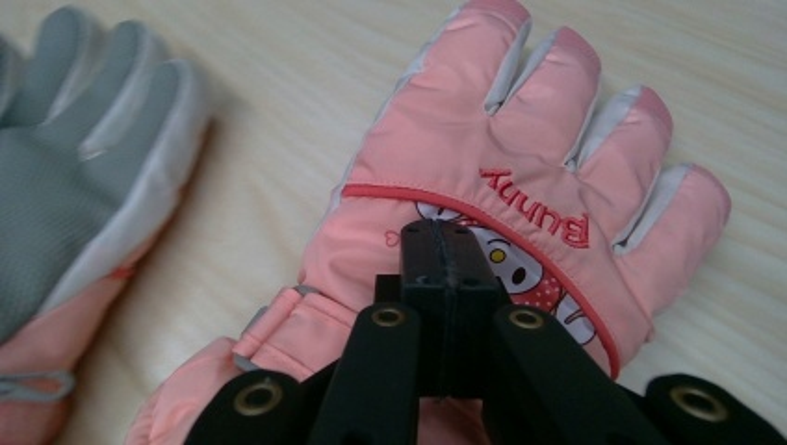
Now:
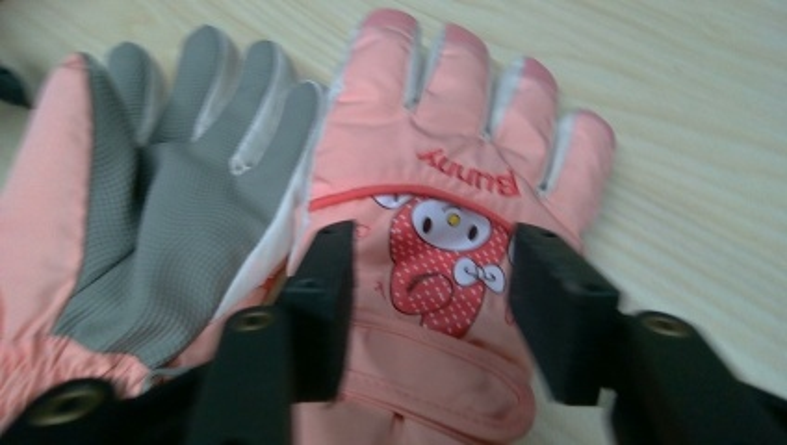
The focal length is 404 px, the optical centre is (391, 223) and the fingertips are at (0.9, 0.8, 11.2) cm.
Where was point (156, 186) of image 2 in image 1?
out of view
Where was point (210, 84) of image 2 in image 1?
[70, 67]
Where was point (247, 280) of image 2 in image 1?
[89, 270]
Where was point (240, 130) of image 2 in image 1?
[98, 113]
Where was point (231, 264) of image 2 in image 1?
[67, 251]
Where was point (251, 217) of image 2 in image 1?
[98, 203]
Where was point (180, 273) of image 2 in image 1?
[2, 258]
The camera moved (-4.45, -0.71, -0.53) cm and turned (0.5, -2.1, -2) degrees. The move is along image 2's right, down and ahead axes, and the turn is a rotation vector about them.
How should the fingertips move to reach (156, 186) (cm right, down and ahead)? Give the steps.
Same point in image 1: out of view, so can't triangulate
Estimated depth: about 14.0 cm
Right of the camera = (x - centre x) * depth / focal length = (156 - 391) * 14.0 / 404 = -8.1 cm
Down from the camera = (y - centre y) * depth / focal length = (186 - 223) * 14.0 / 404 = -1.3 cm
Offset = (right, down, depth) - fingertips = (-8.1, -1.3, 14.0) - (0.9, 0.8, 11.2) = (-9.0, -2.1, 2.8) cm
Between the fingers? no
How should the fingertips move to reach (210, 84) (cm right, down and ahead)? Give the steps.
Same point in image 1: (70, 67)
Lens distortion: small
With the camera's turn undone = (70, 67) rotated by (-0.5, 2.1, 2) degrees = (100, 65)
Parallax in x = 100 - 210 = -110 px
Pixels from centre = 100 - 391 = -291 px
Depth = (focal length * move right - pixels from centre * move ahead) / parallax = (404 * (-4.45) - (-291) * (-0.53)) / (-110) = (-1797.8 - 154.23) / (-110) = -1952.03 / (-110) = 17.7 cm
Right of the camera = (x - centre x) * depth / focal length = (210 - 391) * 17.7 / 404 = -7.9 cm
Down from the camera = (y - centre y) * depth / focal length = (84 - 223) * 17.7 / 404 = -6.1 cm
Offset = (right, down, depth) - fingertips = (-7.9, -6.1, 17.7) - (0.9, 0.8, 11.2) = (-8.8, -6.9, 6.5) cm
Between the fingers? no
